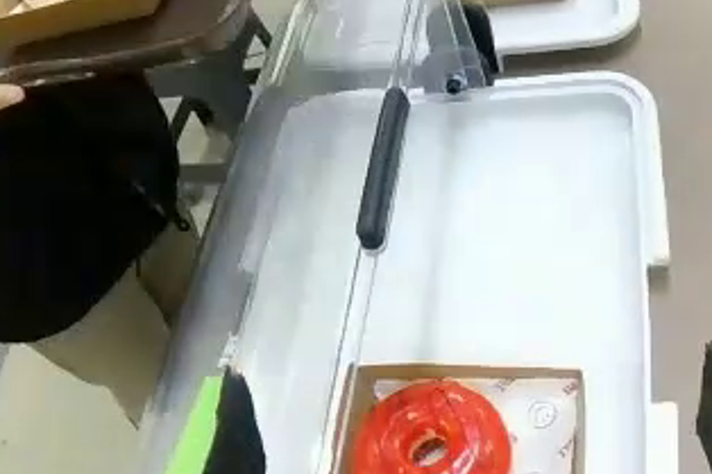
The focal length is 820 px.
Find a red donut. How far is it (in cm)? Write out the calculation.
Location: (431, 452)
Edge pixels: (354, 454), (511, 454)
Size in pixels = 511 - 354 = 157 px
Real size ≈ 9.1 cm
Distance from the camera = focal length · real size / size in pixels = 820 · 9.1 / 157 = 47.5 cm
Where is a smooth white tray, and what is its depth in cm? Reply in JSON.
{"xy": [527, 234], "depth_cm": 57.2}
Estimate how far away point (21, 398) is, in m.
1.66
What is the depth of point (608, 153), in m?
0.60
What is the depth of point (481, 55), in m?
0.63
